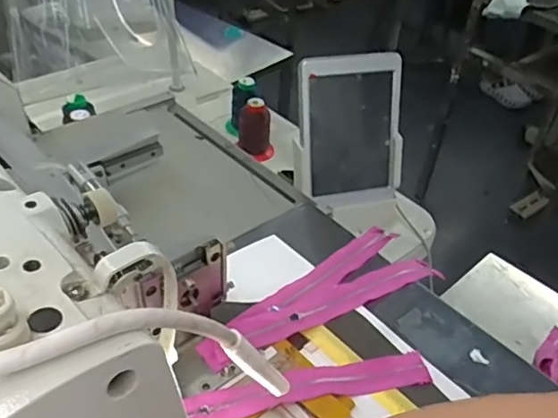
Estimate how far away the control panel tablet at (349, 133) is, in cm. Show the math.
Edges: (347, 54), (347, 195)
True size: about 19.9 cm
Apparent size = 195 - 54 = 141 px
Focal length: about 570 px
Distance = focal length * true size / apparent size = 570 * 19.9 / 141 = 80.4 cm
